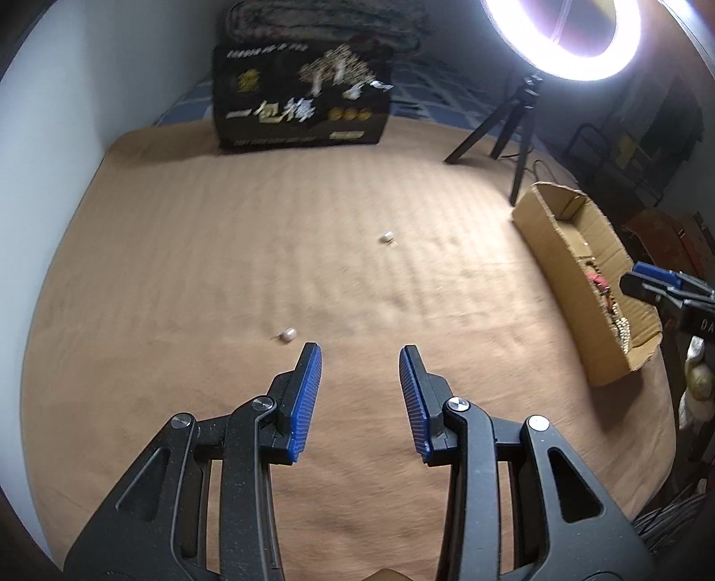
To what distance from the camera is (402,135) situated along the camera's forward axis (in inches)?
15.91

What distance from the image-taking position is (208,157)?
309 millimetres

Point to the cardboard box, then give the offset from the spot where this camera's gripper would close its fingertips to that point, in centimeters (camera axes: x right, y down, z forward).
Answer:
[558,264], offset (23.0, -5.5, 12.3)

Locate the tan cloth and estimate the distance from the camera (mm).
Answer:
[224,250], 237 mm

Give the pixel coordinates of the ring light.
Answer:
[563, 35]

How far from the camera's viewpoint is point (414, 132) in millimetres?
416

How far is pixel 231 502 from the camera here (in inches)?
1.45

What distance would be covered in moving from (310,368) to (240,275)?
16.2 cm

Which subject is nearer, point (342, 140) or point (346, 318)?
point (346, 318)

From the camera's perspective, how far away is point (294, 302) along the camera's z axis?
8.72 inches

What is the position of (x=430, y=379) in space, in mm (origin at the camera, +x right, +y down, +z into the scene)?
(25, 34, 88)

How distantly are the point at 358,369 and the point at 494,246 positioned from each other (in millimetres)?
217

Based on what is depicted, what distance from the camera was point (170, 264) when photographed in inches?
8.61

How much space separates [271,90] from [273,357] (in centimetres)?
30.5

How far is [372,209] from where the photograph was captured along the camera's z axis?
294 millimetres

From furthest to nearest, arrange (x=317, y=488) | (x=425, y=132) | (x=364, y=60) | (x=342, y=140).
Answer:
(x=425, y=132)
(x=342, y=140)
(x=364, y=60)
(x=317, y=488)

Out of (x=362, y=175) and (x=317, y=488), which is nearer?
(x=317, y=488)

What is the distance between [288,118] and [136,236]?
0.23m

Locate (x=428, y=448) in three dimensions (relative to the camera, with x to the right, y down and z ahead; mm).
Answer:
(18, 43, 61)

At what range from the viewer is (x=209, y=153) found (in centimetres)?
31.2
